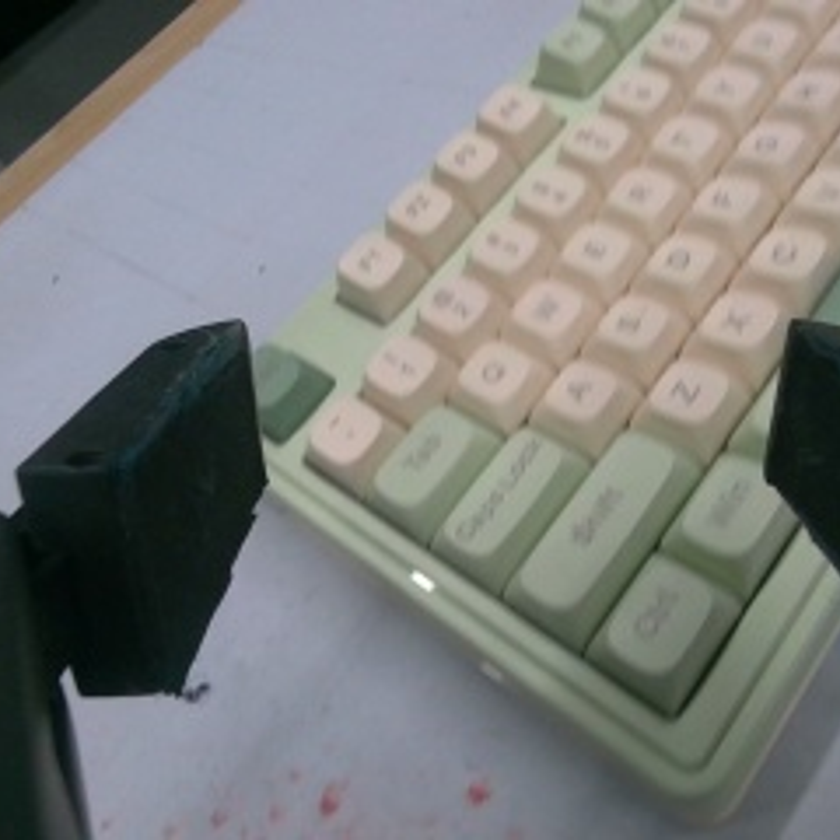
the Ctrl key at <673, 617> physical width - 1.6cm
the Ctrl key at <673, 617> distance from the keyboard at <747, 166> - 10.5cm
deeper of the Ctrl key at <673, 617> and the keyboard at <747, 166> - the keyboard
